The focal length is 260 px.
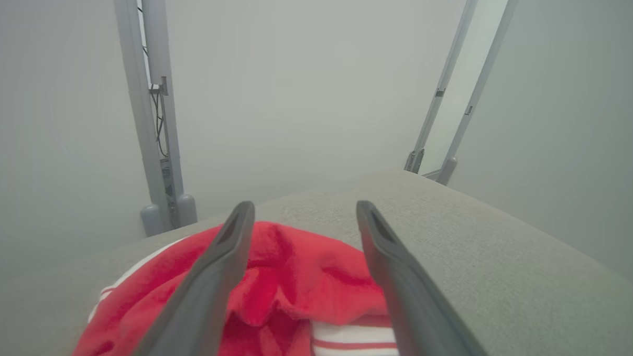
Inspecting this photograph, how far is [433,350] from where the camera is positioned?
0.052 meters

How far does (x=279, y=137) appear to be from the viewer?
68.7 cm

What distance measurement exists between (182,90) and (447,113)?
99.0cm

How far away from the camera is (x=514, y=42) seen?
876mm

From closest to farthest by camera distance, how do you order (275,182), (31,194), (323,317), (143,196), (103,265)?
(323,317) → (103,265) → (31,194) → (143,196) → (275,182)

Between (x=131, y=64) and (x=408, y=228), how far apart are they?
1.718ft

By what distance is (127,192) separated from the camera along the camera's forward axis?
50.4 centimetres

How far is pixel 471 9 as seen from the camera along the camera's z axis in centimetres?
87.4

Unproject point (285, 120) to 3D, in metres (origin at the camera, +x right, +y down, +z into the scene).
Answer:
(-0.081, -0.149, 0.675)

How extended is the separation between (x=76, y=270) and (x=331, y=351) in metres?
0.269

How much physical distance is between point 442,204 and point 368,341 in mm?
371

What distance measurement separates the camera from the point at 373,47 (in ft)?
2.430

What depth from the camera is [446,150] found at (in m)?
1.191

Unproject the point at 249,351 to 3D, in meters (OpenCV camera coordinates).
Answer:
(-0.035, 0.091, 0.127)

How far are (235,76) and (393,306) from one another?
0.574 meters

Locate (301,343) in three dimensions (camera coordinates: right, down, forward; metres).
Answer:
(-0.008, 0.088, 0.131)

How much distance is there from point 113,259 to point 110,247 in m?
0.358

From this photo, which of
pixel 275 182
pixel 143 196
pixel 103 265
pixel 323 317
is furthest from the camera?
pixel 275 182

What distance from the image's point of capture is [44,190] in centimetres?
41.2

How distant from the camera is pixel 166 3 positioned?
425 mm

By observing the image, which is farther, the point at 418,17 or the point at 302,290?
the point at 418,17

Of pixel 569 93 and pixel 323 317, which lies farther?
pixel 569 93

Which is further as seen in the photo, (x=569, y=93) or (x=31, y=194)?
(x=569, y=93)
